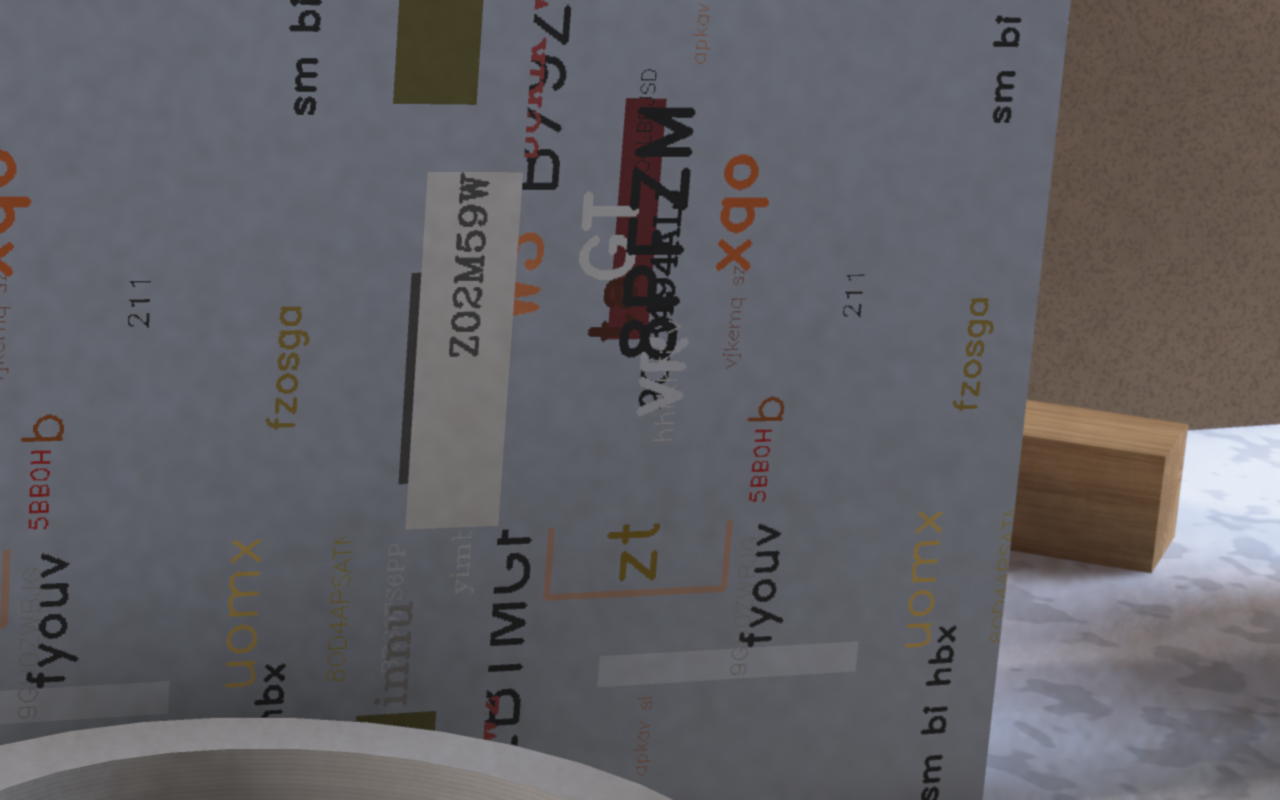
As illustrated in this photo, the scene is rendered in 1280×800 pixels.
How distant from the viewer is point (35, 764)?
336 millimetres

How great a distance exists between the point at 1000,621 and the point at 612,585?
0.176 ft

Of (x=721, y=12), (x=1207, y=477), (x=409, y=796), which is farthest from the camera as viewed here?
(x=1207, y=477)

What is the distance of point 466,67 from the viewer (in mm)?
360

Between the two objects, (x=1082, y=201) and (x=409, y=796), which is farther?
(x=1082, y=201)

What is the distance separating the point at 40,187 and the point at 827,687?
117 millimetres

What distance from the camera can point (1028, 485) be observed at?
1.719 ft

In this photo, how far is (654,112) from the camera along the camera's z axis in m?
0.370

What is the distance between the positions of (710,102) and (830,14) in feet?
0.058

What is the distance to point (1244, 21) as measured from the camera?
598 mm

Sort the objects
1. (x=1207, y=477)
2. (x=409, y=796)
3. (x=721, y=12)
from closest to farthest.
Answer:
(x=409, y=796) < (x=721, y=12) < (x=1207, y=477)

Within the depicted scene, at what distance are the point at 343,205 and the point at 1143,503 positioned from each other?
7.88 inches

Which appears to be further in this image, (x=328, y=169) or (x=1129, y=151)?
(x=1129, y=151)

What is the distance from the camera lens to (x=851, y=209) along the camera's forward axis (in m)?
0.383

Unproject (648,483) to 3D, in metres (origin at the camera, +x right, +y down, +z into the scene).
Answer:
(0.001, 0.010, 0.382)

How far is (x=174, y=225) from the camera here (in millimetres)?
351

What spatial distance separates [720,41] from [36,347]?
8.5 cm

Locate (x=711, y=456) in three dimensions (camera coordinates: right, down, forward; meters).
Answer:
(0.008, 0.007, 0.384)

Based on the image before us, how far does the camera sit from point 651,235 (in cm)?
37.3

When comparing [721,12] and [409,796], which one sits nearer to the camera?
[409,796]

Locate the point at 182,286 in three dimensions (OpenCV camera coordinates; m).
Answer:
(-0.050, -0.012, 0.353)

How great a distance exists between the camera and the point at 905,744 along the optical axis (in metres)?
0.405

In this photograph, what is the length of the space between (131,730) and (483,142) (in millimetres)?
76
